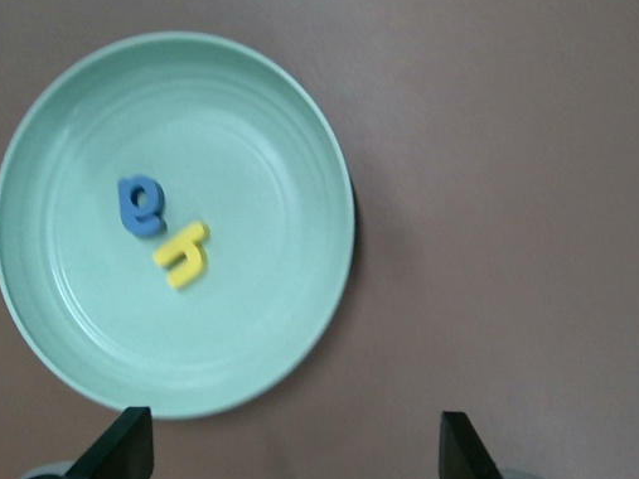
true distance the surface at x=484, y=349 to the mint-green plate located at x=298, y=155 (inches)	5.6
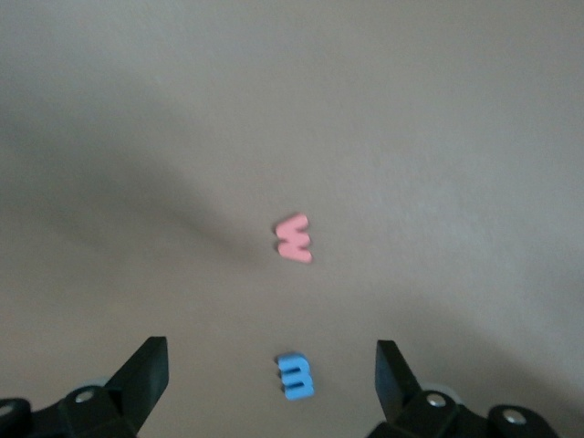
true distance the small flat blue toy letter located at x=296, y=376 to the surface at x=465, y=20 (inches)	11.7
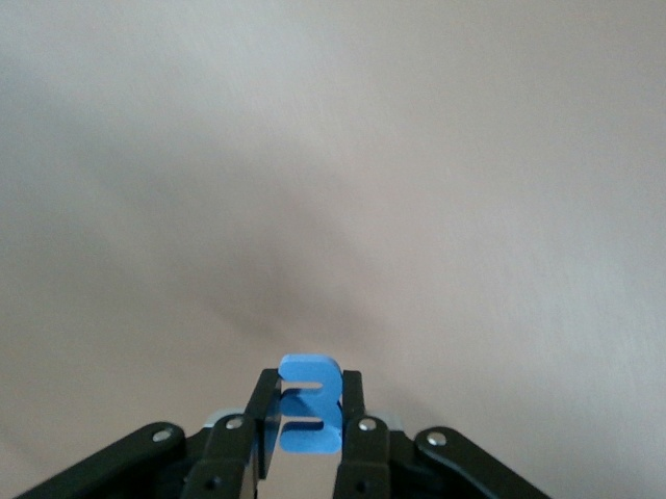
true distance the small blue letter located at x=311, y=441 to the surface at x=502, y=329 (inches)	4.8
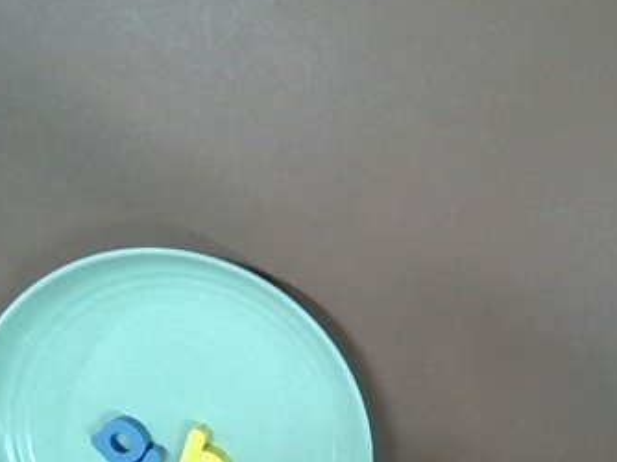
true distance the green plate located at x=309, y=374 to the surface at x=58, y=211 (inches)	5.7
